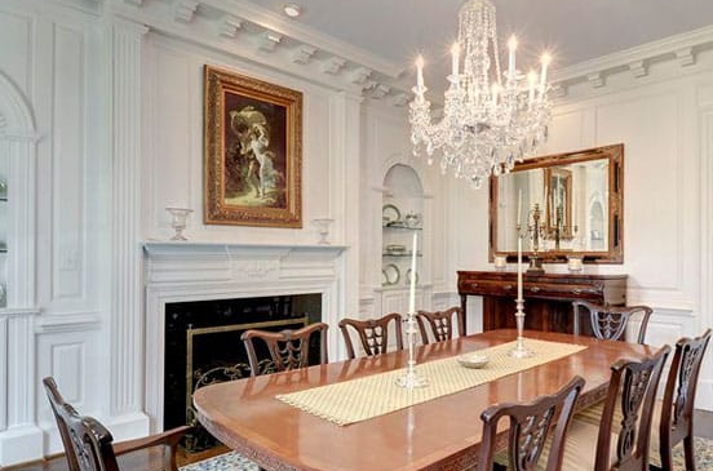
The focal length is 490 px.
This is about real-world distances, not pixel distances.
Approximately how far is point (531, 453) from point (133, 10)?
3434 mm

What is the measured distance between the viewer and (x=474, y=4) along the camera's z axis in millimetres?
2620

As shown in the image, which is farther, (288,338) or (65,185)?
(65,185)

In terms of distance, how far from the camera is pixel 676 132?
13.7 feet

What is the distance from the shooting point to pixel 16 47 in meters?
3.01

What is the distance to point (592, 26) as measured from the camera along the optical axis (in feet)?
12.3

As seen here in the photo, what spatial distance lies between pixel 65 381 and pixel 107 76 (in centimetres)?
196

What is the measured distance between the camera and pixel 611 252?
14.7 ft

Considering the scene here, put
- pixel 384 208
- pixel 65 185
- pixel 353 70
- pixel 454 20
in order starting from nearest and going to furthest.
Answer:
pixel 65 185
pixel 454 20
pixel 353 70
pixel 384 208

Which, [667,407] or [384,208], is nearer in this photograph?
[667,407]

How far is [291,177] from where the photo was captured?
13.6ft

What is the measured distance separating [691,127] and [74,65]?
4.73 m

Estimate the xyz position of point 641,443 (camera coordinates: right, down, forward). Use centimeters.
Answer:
(121, 89, 206)

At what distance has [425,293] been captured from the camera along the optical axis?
18.3 feet

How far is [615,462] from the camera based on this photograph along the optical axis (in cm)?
193

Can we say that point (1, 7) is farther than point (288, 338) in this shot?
Yes

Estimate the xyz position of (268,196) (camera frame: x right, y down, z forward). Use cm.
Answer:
(-72, -31, 400)

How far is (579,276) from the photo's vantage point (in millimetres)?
4215

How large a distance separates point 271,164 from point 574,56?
2801 mm

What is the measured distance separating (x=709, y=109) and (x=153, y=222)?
4.46 meters

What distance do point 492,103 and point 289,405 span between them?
1767mm

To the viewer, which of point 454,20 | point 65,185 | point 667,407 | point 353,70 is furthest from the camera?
point 353,70

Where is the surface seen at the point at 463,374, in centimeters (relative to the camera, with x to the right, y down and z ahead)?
(49, 64, 221)
